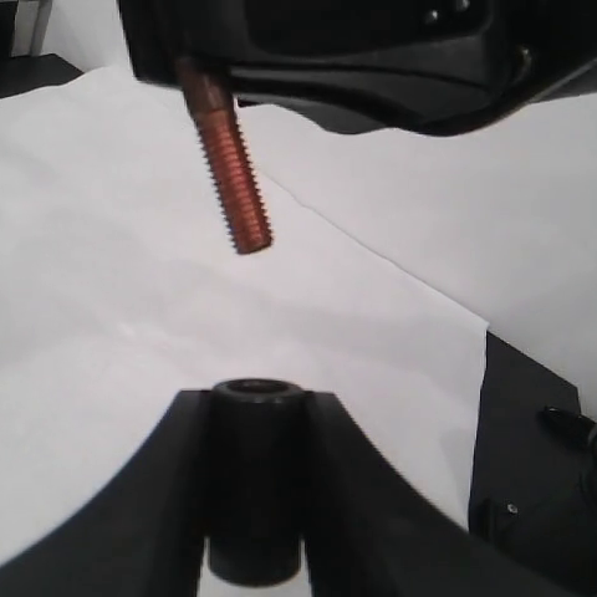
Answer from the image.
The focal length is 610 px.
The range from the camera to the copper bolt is 11.6 centimetres.
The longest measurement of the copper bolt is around 3.7 centimetres.
